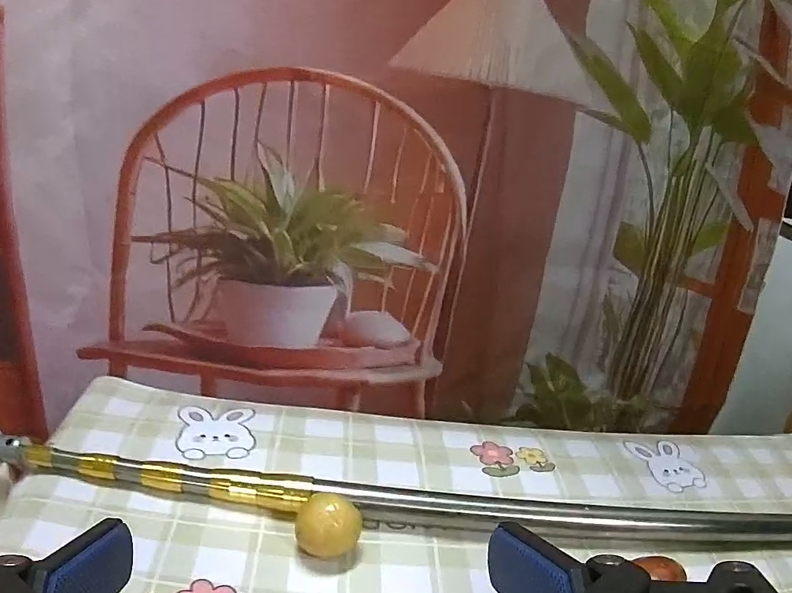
Give the 3D distance separating the long metal rod @ (594,513) and the small yellow ball-shaped fruit @ (329,525). [inches] Leave out the unit. -> 8.4
Compared to 4 inches, is the small yellow ball-shaped fruit wider? Answer yes or no. -> No
